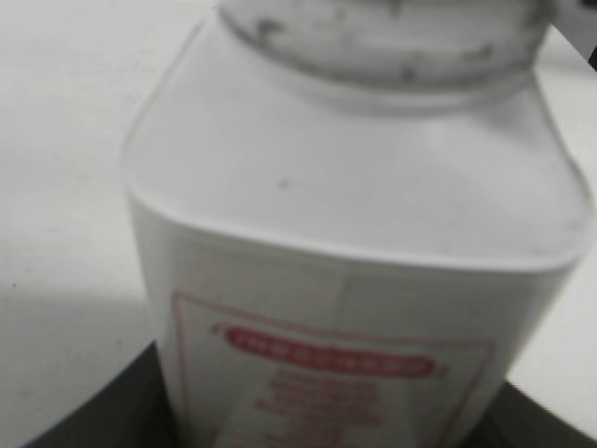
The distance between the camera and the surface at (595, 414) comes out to 14.5 cm.
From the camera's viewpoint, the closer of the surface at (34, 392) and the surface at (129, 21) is the surface at (34, 392).
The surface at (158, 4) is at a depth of 29.0 cm.
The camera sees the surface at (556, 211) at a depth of 20.8 cm.
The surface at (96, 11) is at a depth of 27.2 cm.
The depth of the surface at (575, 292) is 17.8 cm.
